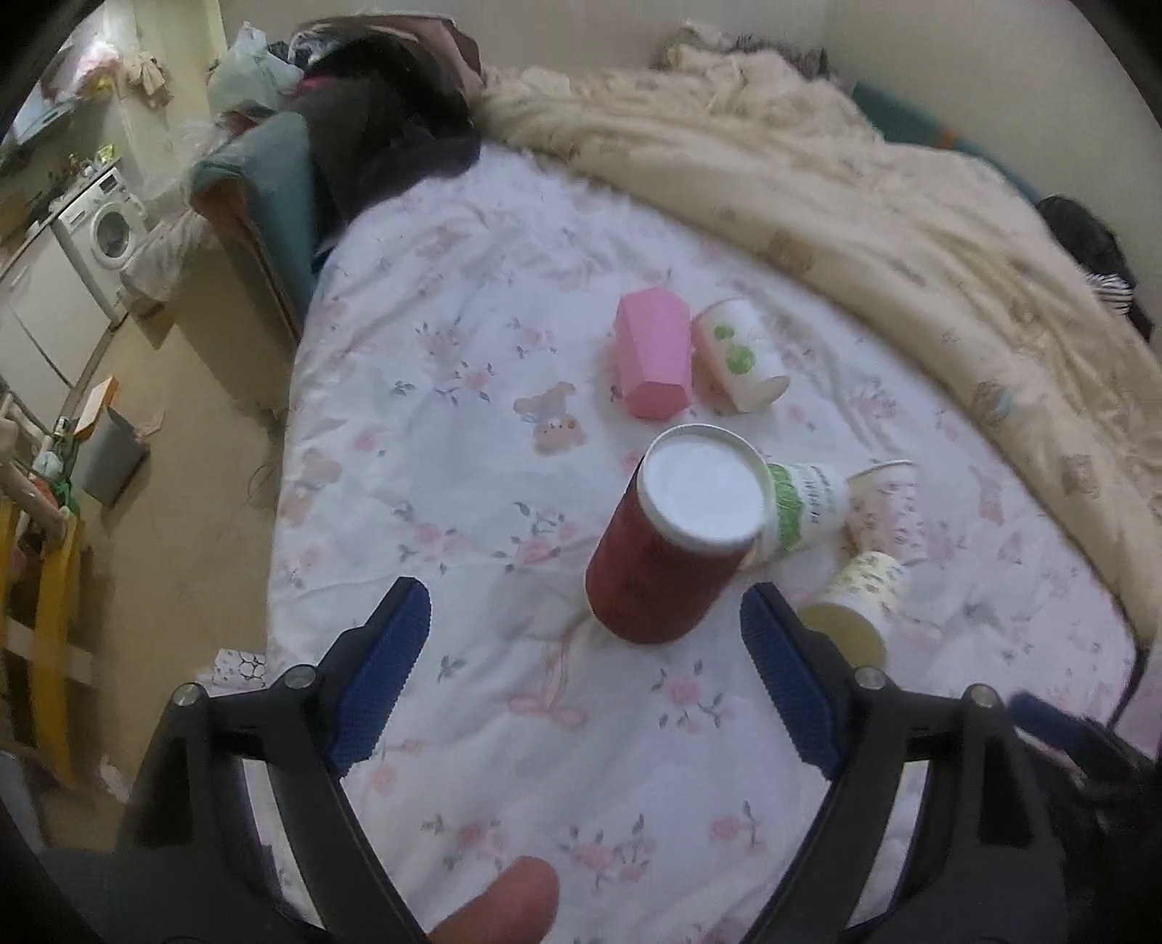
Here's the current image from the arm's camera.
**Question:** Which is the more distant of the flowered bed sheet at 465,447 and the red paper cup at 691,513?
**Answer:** the flowered bed sheet

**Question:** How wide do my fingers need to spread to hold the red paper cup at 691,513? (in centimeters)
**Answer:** about 5.9cm

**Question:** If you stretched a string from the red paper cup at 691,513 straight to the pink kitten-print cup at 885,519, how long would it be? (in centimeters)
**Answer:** about 18.5cm

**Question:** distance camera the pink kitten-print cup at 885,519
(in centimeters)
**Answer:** about 25.5cm

